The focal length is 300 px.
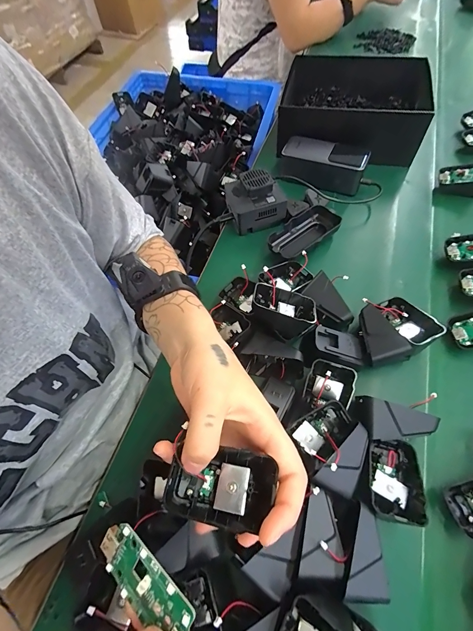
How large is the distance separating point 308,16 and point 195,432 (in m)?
1.038

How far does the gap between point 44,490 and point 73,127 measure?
35.4cm

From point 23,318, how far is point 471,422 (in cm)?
44.5

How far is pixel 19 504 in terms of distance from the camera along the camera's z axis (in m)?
0.319

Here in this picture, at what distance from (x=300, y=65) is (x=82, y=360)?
0.661m

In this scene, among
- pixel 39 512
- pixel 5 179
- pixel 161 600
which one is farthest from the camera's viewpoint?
pixel 39 512

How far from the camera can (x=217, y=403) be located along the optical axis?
18.8 cm

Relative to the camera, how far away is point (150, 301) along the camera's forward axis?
0.295 meters

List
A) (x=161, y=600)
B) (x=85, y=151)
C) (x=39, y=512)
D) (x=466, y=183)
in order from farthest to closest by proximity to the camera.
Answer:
(x=466, y=183)
(x=39, y=512)
(x=85, y=151)
(x=161, y=600)

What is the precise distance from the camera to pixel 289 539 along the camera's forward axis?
0.235 meters

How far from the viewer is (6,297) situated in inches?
7.12

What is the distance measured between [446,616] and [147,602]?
10.29 inches

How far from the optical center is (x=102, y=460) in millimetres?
360

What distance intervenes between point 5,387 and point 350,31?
106.4 centimetres

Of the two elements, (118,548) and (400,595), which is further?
(400,595)

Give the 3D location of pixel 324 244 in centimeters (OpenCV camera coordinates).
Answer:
(12.5, -10.1, 43.0)

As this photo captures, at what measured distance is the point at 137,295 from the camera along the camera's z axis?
0.265 meters

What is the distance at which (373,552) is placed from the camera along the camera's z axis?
0.766 feet

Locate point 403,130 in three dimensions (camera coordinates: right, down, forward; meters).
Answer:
(0.260, -0.289, 0.469)

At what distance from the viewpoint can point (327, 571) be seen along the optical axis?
0.748 feet

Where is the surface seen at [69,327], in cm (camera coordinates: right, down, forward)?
(-13.0, 1.0, 23.4)

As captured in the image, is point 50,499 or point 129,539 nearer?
point 129,539

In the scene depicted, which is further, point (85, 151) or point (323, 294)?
point (323, 294)
